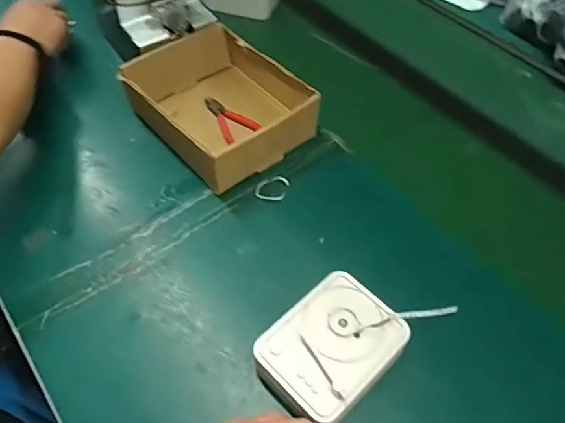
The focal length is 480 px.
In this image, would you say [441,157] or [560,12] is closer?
[441,157]

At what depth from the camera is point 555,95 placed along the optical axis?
0.805 metres

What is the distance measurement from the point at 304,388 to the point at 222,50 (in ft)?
1.612

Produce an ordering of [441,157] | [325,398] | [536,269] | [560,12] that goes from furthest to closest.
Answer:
[560,12] → [441,157] → [536,269] → [325,398]

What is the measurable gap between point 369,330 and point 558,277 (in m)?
0.258

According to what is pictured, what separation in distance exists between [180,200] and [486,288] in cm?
38.9

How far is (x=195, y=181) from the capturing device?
0.605 meters

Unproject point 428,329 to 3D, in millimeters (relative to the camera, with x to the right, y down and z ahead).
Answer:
(181, 147, 599)

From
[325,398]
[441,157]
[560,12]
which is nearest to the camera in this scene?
[325,398]

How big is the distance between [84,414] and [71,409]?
0.046ft

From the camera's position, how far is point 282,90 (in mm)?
669

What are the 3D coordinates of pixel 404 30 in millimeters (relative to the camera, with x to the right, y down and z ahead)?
(237, -350, 937)

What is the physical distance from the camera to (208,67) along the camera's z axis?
27.74 inches

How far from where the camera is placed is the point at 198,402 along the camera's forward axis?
45.7 centimetres

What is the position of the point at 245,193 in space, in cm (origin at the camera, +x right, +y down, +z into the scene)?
(-4.6, -2.3, 60.5)

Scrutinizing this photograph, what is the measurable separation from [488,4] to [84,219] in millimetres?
796

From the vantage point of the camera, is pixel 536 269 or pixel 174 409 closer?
pixel 174 409

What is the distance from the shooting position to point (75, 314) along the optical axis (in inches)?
19.98

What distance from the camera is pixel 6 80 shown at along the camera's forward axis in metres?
0.535

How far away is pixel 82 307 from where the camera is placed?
1.683 ft

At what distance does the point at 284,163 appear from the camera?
63.3 cm

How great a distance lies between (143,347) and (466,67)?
0.764 m

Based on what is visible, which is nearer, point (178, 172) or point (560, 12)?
point (178, 172)
